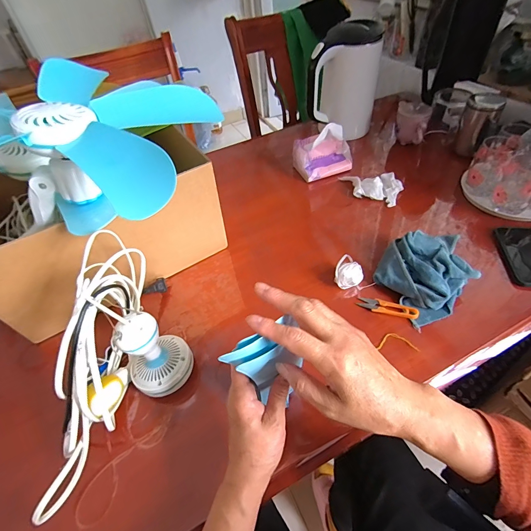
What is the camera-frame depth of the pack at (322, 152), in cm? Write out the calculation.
Edges: (293, 163), (348, 145)
Actual size parallel to the image plane ≈ 14.1 cm
Size in pixels = √((348 − 293)² + (163 − 145)²) = 58 px
Focal length ≈ 310 px
Distance = focal length × actual size ÷ size in pixels = 310 × 14.1 ÷ 58 = 75.4 cm
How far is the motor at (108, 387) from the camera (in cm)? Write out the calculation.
Edges: (110, 231), (37, 526)
Actual size parallel to the image plane ≈ 37.9 cm
Size in pixels = √((110 − 37)² + (526 − 231)²) = 304 px
Distance = focal length × actual size ÷ size in pixels = 310 × 37.9 ÷ 304 = 38.6 cm
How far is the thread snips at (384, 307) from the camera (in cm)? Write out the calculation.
Edges: (357, 302), (419, 314)
Actual size parallel to the image plane ≈ 10.2 cm
Size in pixels = √((419 − 357)² + (314 − 302)²) = 63 px
Distance = focal length × actual size ÷ size in pixels = 310 × 10.2 ÷ 63 = 50.2 cm
